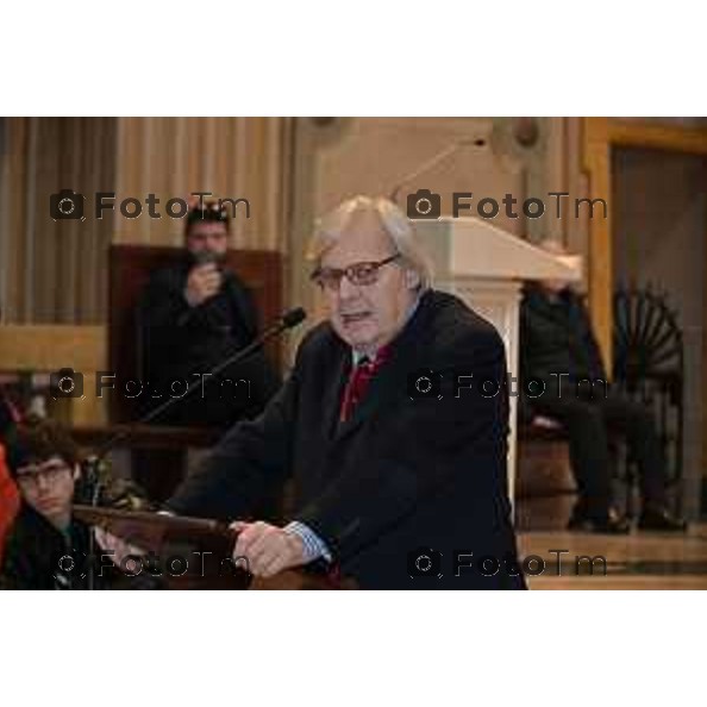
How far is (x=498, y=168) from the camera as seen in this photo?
14.9 meters

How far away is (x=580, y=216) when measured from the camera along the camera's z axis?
15.1 metres

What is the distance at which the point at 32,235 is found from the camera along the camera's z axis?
1584 cm

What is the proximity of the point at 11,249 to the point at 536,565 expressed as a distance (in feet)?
20.8

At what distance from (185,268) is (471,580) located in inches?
245

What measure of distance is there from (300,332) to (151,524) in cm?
856

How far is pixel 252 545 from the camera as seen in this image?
4.23 m

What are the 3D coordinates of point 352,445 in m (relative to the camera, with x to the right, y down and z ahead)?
(0.00, 0.14, 4.78)

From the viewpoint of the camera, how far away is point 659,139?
53.1ft

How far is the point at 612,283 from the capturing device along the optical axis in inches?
640

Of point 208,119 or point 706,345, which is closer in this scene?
point 208,119

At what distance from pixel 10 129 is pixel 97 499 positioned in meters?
9.77

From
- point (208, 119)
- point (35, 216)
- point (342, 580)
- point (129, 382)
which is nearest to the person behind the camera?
point (342, 580)

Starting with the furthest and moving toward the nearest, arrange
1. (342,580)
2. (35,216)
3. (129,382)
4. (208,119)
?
(35,216)
(208,119)
(129,382)
(342,580)

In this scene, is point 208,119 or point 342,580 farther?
point 208,119

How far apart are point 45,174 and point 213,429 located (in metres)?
5.68

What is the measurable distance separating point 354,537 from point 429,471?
18 cm

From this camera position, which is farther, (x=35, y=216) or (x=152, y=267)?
(x=35, y=216)

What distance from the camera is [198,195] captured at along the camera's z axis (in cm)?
1297

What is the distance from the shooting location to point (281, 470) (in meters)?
5.13

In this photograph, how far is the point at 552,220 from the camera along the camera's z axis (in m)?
15.0

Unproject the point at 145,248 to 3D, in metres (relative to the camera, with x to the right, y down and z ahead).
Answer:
(-0.78, -0.40, 11.59)

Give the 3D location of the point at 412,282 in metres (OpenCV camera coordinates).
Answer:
(0.10, -0.11, 4.98)
